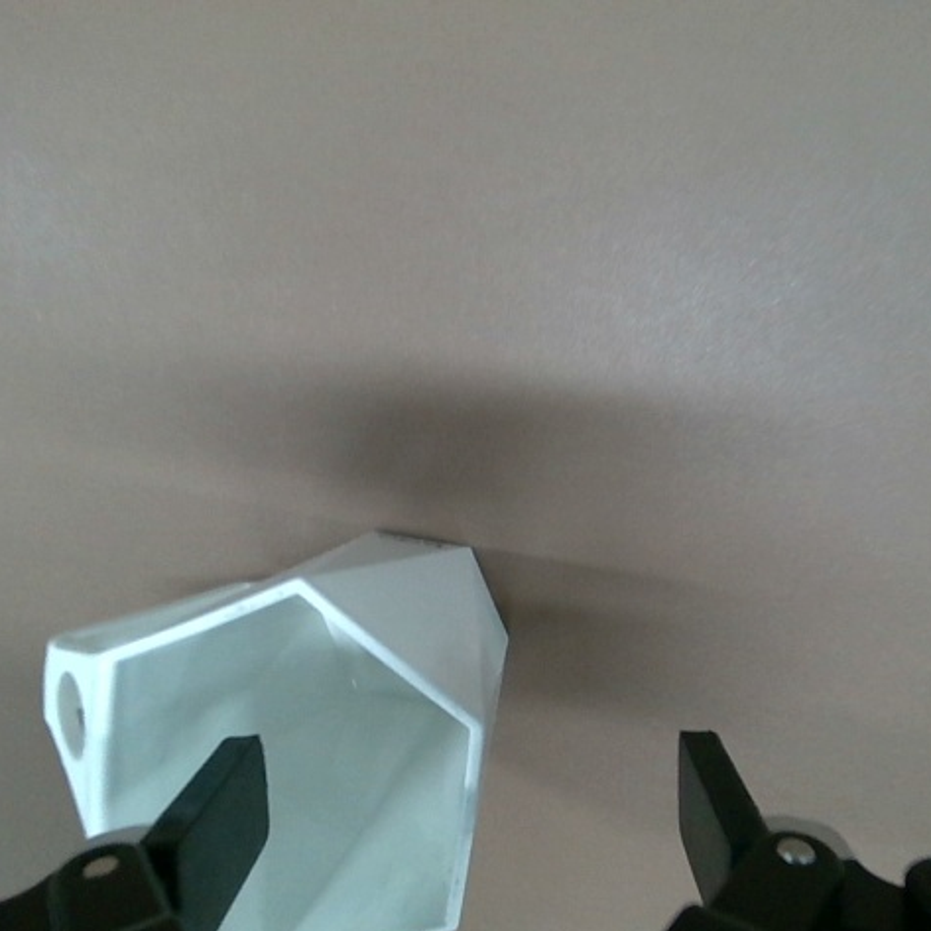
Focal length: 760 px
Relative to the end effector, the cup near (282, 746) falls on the left.
